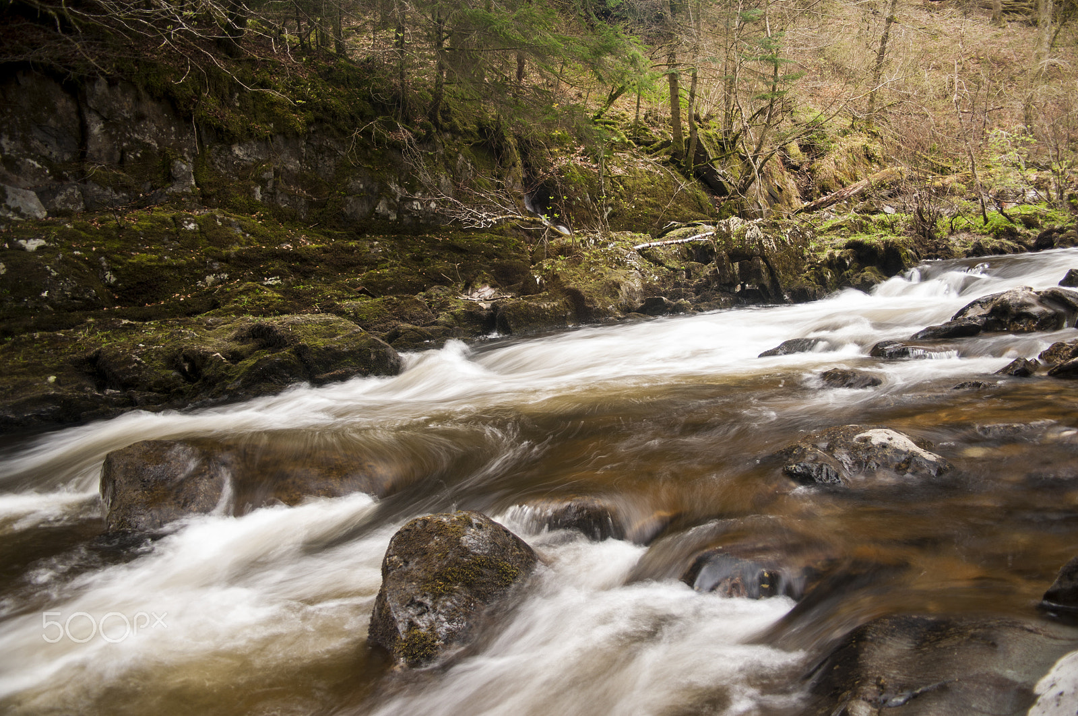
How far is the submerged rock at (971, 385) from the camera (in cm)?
491.8
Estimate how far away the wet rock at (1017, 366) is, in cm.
502.7
